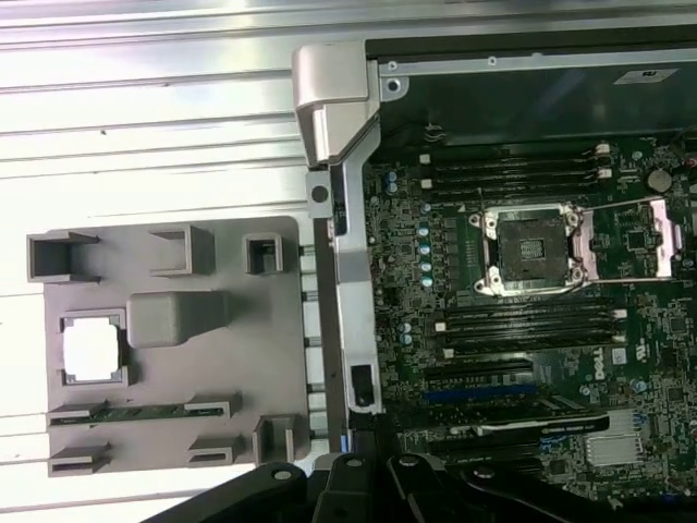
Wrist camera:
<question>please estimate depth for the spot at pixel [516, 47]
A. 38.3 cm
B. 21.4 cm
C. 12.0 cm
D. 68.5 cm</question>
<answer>B.</answer>
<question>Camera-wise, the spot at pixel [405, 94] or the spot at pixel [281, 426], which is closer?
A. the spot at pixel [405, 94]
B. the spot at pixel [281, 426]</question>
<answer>A.</answer>
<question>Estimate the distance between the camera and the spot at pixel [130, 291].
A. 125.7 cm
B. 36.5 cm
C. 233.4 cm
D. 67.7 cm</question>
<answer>B.</answer>
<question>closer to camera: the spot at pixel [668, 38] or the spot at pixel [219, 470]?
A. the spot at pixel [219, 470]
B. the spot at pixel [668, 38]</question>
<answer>B.</answer>
